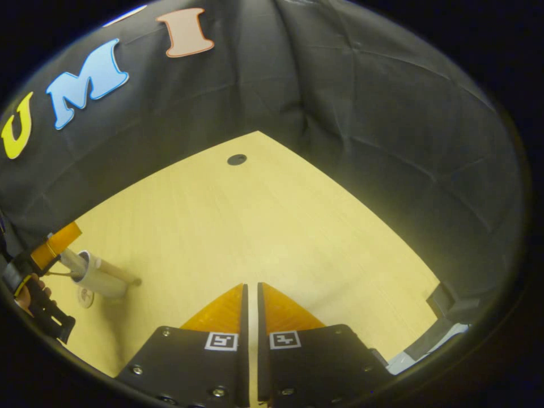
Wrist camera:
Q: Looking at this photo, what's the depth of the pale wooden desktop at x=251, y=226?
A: 31.5 cm.
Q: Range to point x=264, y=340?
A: 6.7 cm.
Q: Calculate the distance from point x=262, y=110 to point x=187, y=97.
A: 26.7 cm.
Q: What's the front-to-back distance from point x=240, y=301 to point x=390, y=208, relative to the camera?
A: 30.5 cm.
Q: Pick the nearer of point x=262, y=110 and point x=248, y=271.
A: Point x=248, y=271.
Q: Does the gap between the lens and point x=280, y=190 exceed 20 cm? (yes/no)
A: Yes.
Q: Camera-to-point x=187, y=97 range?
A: 43.1 cm.
